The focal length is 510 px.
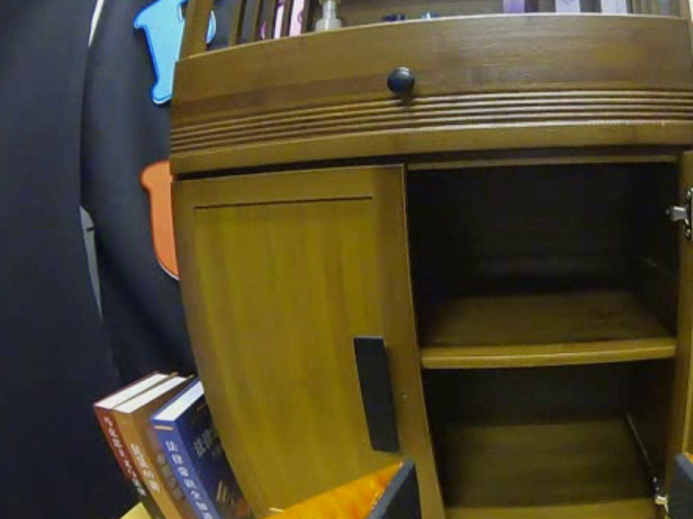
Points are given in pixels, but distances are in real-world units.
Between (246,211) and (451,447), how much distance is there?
56.0cm

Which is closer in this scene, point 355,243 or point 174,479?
point 355,243

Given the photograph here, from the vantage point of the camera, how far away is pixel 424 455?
0.51 meters

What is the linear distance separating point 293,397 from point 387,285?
0.19 metres

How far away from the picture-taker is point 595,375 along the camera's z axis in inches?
29.68

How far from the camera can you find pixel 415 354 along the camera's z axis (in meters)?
0.48

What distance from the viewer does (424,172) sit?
1.519ft

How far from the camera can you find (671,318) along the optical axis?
424 mm

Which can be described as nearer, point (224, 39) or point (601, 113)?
point (601, 113)

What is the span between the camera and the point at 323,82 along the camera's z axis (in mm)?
461

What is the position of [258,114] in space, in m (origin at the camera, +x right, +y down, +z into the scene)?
(-0.098, -0.159, 0.487)

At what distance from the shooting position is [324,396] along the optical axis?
1.737ft

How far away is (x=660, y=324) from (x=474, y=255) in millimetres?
357

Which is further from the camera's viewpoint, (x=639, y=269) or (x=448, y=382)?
(x=448, y=382)

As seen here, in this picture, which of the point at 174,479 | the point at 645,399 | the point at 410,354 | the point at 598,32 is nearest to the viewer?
the point at 598,32

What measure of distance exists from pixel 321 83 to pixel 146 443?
56.9cm

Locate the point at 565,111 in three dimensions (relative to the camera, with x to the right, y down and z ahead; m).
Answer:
(0.181, -0.148, 0.385)

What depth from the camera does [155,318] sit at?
1.10m

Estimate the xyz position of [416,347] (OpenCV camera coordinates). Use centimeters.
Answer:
(6.6, 9.8, 48.0)

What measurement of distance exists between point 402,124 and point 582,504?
58.1cm

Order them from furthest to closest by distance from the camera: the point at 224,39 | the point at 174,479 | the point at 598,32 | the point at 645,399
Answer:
the point at 224,39 → the point at 174,479 → the point at 645,399 → the point at 598,32

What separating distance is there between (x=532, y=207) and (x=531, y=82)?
378 mm

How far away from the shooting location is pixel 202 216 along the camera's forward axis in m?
0.53
